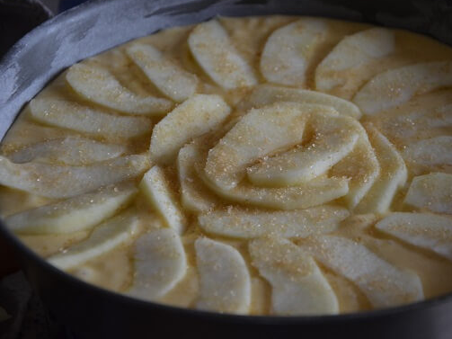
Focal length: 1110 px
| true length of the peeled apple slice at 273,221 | 66 millimeters |
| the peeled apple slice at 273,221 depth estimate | 489 millimeters |
